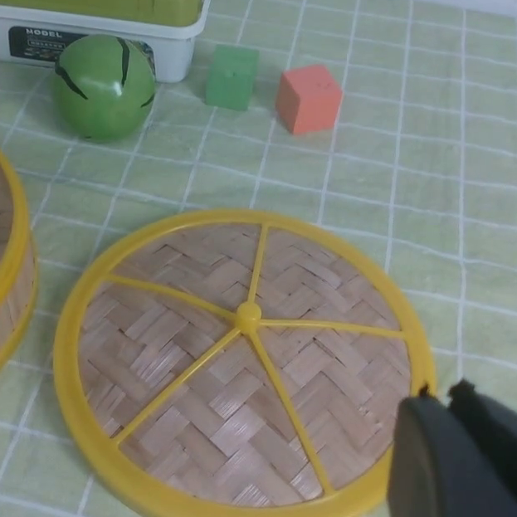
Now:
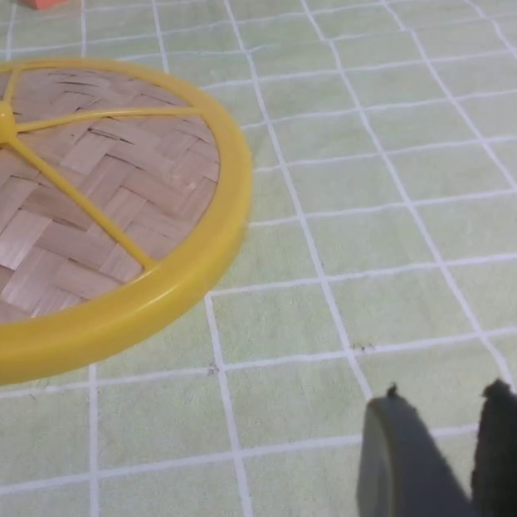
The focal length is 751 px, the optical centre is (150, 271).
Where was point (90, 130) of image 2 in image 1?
[313, 340]
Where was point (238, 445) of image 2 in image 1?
out of view
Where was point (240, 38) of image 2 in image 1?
[461, 242]
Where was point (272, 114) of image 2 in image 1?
[465, 346]
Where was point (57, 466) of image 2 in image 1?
out of view
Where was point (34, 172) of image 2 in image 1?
[262, 371]
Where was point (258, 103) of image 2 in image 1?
[456, 329]
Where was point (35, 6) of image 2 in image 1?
[291, 130]
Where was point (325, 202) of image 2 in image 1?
hidden
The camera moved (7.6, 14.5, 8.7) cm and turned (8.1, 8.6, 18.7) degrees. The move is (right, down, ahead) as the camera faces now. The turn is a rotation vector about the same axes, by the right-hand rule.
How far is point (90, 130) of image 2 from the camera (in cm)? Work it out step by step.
Match in image 1: (313, 340)
Lens distortion: small
Without the rotation = (313, 340) rotated by (-8.1, -8.6, -18.7) degrees = (232, 407)
Parallax in y = 407 - 130 = 277 px
Pixels from centre = 407 - 271 = 136 px
Depth = (focal length * move down - pixels from centre * move ahead) / parallax = (751 * 14.5 - 136 * 8.7) / 277 = (10889.5 - 1183.2) / 277 = 9706.3 / 277 = 35.0 cm
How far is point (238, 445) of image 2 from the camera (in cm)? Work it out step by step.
Match in image 1: out of view, so can't triangulate
Depth: about 26.0 cm
